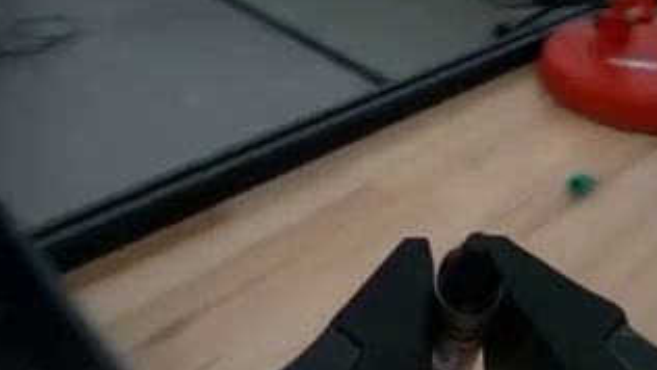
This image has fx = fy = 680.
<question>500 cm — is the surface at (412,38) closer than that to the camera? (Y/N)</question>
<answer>Y</answer>
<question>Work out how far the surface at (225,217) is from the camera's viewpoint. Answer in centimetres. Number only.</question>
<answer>37.3</answer>
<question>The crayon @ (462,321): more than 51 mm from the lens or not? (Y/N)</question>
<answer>Y</answer>
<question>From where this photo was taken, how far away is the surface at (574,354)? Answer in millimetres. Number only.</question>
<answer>66</answer>
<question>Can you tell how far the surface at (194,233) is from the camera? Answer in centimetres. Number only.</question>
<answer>36.2</answer>
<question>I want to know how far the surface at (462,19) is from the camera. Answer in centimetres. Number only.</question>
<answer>272.1</answer>
